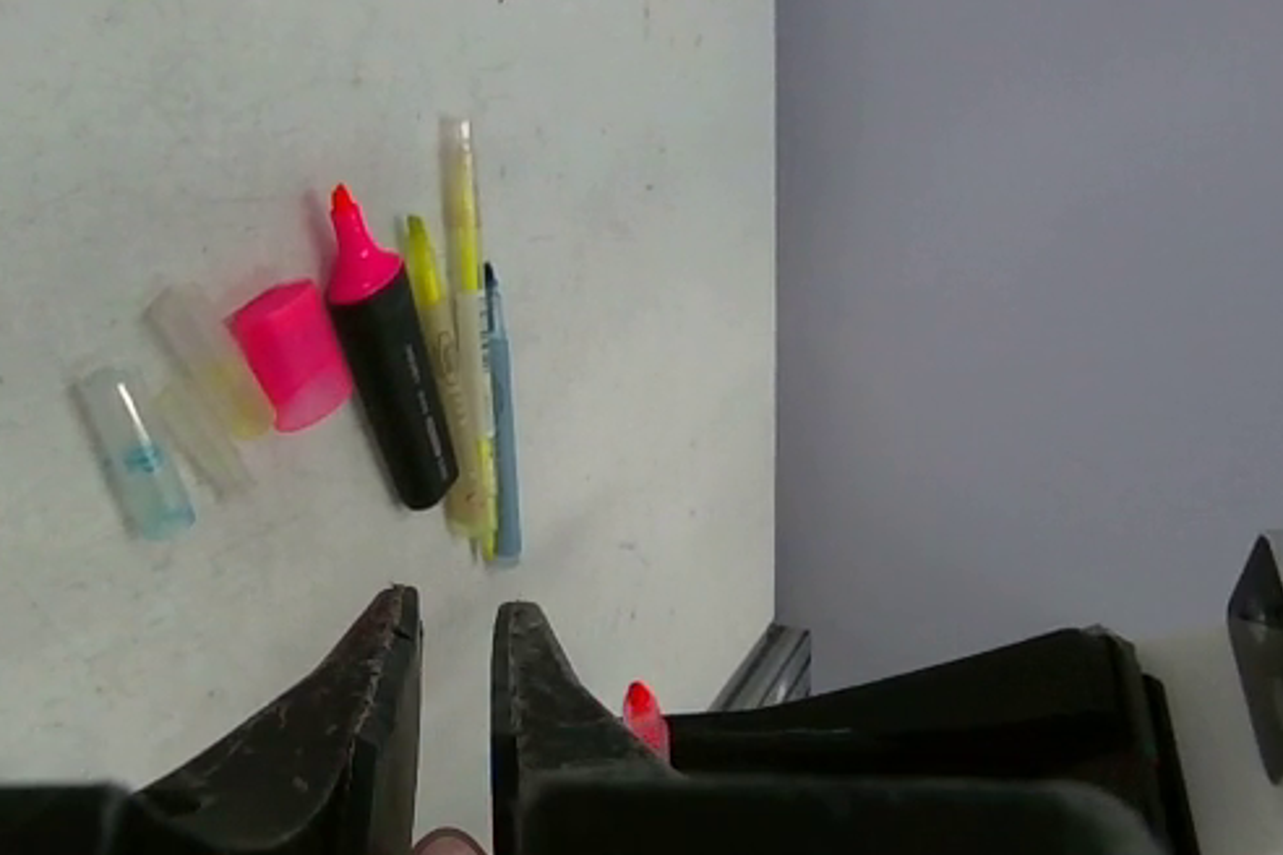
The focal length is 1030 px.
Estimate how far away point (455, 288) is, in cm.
32.8
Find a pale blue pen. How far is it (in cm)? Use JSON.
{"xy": [509, 538], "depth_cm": 36.3}
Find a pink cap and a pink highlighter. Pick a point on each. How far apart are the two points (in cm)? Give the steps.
Pink cap: at (285, 329), depth ≈ 24.8 cm
Pink highlighter: at (371, 301), depth ≈ 27.2 cm
Difference across the image ≈ 2.1 cm
Depth difference = 27.2 - 24.8 = 2.4 cm
Distance = sqrt(difference across the image^2 + depth difference^2) = sqrt(2.1^2 + 2.4^2) = 3.2 cm
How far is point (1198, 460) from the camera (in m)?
0.603
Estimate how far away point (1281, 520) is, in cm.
59.4
